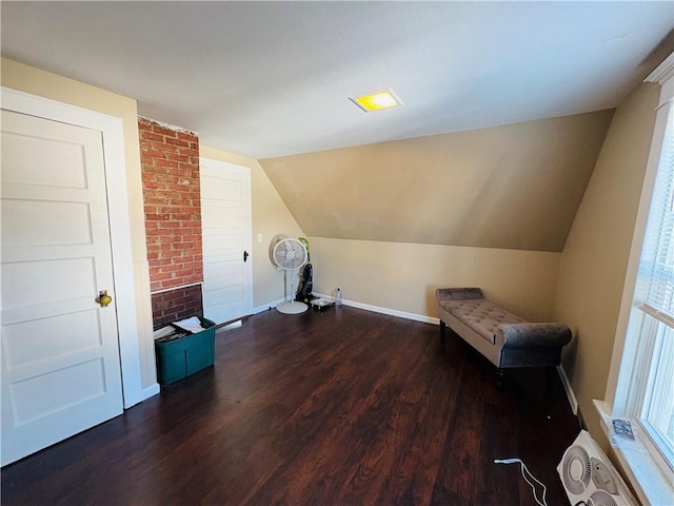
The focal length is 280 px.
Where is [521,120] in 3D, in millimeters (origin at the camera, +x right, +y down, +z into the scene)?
(1454, -1040, 2168)

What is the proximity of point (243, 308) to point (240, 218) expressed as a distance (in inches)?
50.2

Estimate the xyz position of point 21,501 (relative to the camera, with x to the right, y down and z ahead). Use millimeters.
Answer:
(-1621, 1275, 1416)

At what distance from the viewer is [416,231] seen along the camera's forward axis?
12.3ft

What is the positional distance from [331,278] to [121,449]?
11.2ft

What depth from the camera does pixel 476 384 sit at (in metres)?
2.47

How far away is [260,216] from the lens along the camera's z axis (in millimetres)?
4039

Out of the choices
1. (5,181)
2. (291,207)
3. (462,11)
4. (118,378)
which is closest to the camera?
(462,11)

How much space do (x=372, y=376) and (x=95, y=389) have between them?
2.15 m

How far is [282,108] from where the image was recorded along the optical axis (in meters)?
2.05

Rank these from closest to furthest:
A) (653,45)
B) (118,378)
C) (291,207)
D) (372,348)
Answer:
1. (653,45)
2. (118,378)
3. (372,348)
4. (291,207)

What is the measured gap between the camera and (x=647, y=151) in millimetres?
1438

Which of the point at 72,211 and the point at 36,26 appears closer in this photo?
the point at 36,26

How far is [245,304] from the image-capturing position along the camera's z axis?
398 cm

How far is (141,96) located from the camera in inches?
75.8

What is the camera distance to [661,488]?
3.51 ft

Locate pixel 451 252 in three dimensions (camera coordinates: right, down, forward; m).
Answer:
(1.55, -0.01, 3.73)

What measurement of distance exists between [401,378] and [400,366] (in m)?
0.23

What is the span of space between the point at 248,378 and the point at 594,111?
348 cm

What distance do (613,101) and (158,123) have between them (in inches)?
138

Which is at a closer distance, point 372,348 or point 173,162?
point 173,162

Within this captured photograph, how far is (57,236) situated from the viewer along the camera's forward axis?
172 cm

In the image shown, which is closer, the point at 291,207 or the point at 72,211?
the point at 72,211
